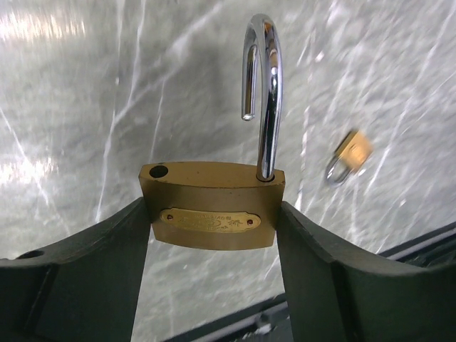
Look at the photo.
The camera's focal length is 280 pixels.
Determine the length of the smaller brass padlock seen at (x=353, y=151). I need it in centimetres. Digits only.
5.8
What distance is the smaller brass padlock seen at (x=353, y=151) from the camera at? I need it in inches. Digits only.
10.8
